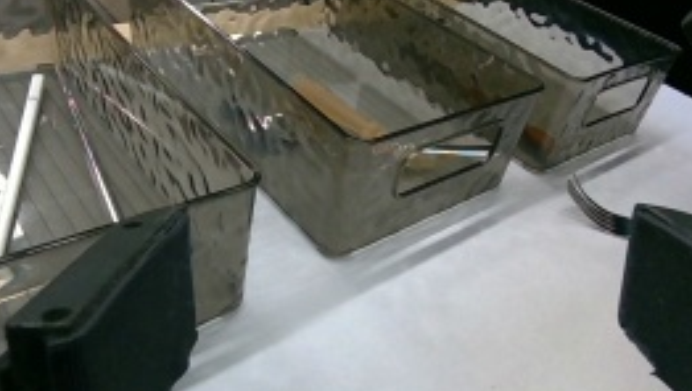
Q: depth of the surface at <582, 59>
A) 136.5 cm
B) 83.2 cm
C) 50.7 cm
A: C)
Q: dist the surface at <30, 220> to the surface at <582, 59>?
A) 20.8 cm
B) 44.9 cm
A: B)
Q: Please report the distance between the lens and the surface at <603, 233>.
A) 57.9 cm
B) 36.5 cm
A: B)
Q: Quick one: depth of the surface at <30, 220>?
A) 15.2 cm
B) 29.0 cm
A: B)
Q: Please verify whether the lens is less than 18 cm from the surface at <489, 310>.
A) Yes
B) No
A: B)
